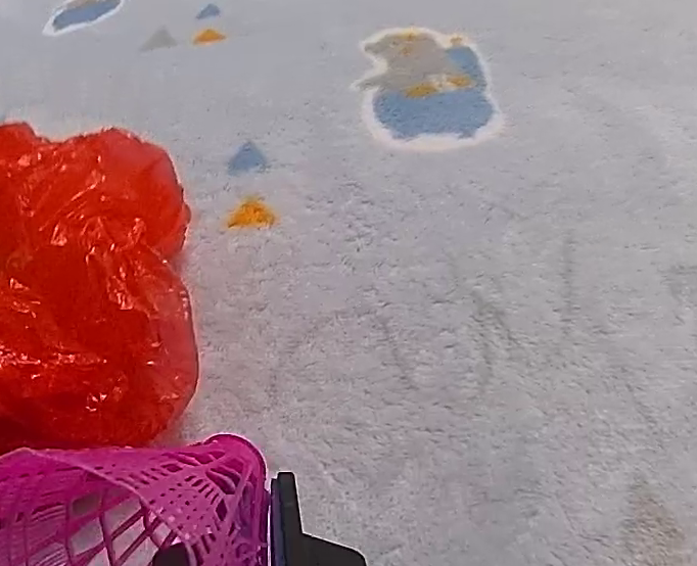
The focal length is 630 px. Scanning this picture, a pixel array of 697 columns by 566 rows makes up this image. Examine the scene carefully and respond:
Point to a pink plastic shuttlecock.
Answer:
(108, 545)

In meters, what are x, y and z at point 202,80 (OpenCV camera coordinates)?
(-0.062, -0.092, 0.267)

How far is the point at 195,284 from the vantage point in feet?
0.629

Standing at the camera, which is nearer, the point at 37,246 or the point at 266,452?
the point at 37,246

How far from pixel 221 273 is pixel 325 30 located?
15.2cm

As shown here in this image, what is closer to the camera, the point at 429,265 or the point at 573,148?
the point at 429,265

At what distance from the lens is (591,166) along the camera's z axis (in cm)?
21.1

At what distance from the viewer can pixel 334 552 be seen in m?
0.093

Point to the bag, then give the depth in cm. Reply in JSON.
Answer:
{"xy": [47, 320], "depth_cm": 12.6}

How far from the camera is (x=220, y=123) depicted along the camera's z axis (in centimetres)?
24.3

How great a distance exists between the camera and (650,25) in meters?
0.274

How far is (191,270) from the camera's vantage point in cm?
19.6

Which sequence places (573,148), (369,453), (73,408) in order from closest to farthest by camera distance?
1. (73,408)
2. (369,453)
3. (573,148)

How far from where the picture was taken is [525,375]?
0.163m

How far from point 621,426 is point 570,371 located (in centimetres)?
2.1

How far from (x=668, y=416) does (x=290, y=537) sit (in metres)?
0.112

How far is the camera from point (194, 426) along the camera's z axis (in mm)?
161

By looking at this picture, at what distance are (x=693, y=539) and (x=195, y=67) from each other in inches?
10.47

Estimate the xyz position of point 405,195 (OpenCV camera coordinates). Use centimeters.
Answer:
(1.9, -2.9, 20.8)
